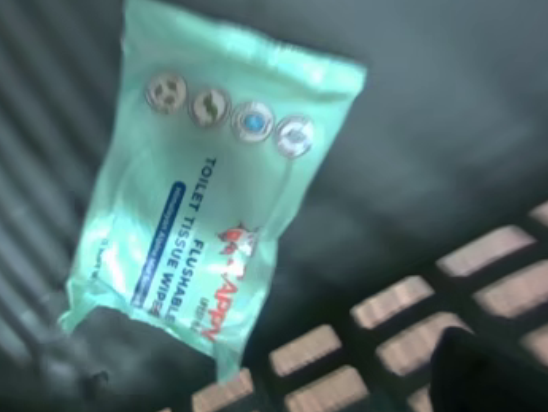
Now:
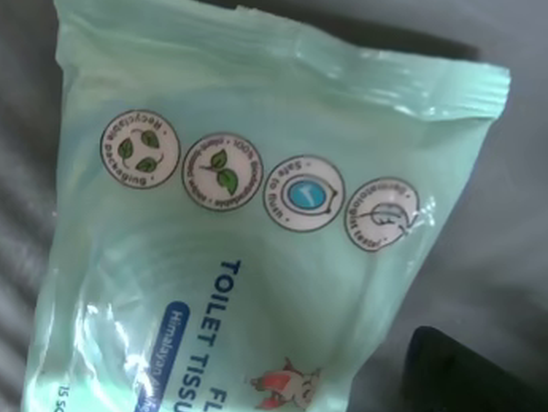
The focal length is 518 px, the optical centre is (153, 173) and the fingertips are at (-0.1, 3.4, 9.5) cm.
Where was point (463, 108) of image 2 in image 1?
[339, 86]
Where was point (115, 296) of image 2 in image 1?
[143, 177]
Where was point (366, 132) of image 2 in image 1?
[287, 92]
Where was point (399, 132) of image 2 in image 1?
[305, 94]
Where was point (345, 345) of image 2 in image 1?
[274, 215]
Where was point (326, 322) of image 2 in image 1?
[263, 198]
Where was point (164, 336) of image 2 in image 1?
[169, 203]
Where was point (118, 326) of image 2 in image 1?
[144, 196]
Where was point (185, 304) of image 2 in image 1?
[183, 183]
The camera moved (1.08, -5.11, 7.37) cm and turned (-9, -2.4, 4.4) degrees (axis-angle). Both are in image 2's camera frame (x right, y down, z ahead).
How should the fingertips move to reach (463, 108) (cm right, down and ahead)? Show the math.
Match in image 1: (339, 86)
Lens distortion: small
Without the rotation = (339, 86) rotated by (9, 2.4, -4.4) degrees = (362, -19)
Shift in y = -19 - 108 = -127 px
Pixels from centre = -19 - 173 = -192 px
Depth = (focal length × move down - pixels from centre × move ahead) / shift = (518 × (-5.11) - (-192) × 7.37) / (-127) = (-2646.98 - (-1415.04)) / (-127) = -1231.94 / (-127) = 9.7 cm
Right of the camera = (x - centre x) × depth / focal length = (463 - 153) × 9.7 / 518 = 5.8 cm
Down from the camera = (y - centre y) × depth / focal length = (108 - 173) × 9.7 / 518 = -1.2 cm
Offset = (right, down, depth) - fingertips = (5.8, -1.2, 9.7) - (-0.1, 3.4, 9.5) = (5.9, -4.6, 0.2) cm
Between the fingers? no
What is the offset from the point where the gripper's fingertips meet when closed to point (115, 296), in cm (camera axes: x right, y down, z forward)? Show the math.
Match in image 1: (143, 177)
Lens distortion: small
Without the rotation = (143, 177) rotated by (9, 2.4, -4.4) degrees = (162, 95)
Shift in y = 95 - 296 = -201 px
Pixels from centre = 95 - 173 = -78 px
Depth = (focal length × move down - pixels from centre × move ahead) / shift = (518 × (-5.11) - (-78) × 7.37) / (-201) = (-2646.98 - (-574.86)) / (-201) = -2072.12 / (-201) = 10.3 cm
Right of the camera = (x - centre x) × depth / focal length = (115 - 153) × 10.3 / 518 = -0.8 cm
Down from the camera = (y - centre y) × depth / focal length = (296 - 173) × 10.3 / 518 = 2.4 cm
Offset = (right, down, depth) - fingertips = (-0.8, 2.4, 10.3) - (-0.1, 3.4, 9.5) = (-0.7, -1.0, 0.8) cm
Between the fingers? maybe
